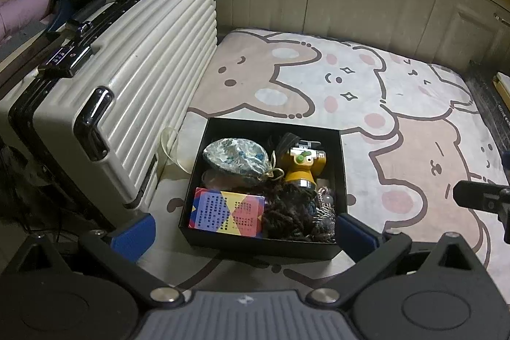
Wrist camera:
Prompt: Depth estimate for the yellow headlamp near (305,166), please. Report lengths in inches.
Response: About 14.3 inches.

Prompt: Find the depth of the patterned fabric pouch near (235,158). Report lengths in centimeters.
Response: About 35.5 centimeters.

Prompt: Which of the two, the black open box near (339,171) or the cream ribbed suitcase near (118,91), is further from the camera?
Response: The black open box.

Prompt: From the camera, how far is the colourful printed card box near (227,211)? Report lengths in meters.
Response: About 0.328 meters.

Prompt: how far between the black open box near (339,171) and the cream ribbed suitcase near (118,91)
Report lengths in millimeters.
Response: About 298 millimeters.

